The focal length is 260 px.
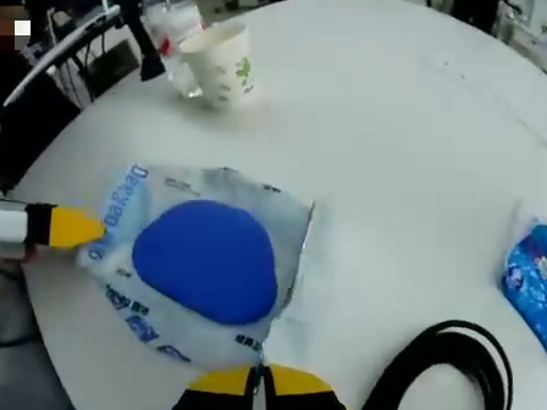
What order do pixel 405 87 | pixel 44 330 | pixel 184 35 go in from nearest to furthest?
pixel 44 330 < pixel 184 35 < pixel 405 87

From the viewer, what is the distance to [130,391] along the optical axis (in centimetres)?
11.9

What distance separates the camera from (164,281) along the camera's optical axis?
6.11 inches

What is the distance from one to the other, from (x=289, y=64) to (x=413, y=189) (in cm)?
23.4

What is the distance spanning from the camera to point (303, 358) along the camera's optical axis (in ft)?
0.412

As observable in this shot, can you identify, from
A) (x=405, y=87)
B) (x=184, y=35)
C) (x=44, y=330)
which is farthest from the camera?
(x=405, y=87)

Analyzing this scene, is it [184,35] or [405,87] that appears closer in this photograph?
[184,35]

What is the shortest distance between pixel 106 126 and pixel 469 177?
439mm

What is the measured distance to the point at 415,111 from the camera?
231 millimetres

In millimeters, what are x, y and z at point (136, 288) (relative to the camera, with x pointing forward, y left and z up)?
(159, 98, -58)

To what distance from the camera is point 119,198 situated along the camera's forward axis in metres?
0.185

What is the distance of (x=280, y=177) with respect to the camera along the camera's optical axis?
0.653 ft

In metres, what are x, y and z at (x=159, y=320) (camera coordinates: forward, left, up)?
(0.145, 0.075, -0.074)

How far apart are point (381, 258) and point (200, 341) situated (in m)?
0.124

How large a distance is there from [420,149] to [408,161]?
0.94 inches

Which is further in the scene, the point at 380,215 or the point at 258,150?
the point at 258,150

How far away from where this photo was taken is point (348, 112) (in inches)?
9.28

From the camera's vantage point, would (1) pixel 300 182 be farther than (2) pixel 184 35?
No

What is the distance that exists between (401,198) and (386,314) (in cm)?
8.6

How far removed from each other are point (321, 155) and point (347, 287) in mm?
108

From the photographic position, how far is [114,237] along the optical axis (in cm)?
17.5

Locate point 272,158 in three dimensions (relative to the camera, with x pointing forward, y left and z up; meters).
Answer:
(0.212, 0.000, 0.039)

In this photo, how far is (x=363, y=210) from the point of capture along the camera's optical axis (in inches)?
6.85
